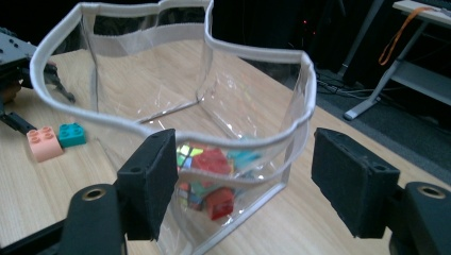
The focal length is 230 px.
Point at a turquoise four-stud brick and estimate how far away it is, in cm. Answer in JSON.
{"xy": [70, 137], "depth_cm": 34.3}
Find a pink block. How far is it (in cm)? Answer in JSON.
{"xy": [43, 140], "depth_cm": 32.9}
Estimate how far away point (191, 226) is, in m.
0.29
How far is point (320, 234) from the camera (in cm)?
30.7
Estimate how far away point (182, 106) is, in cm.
45.4
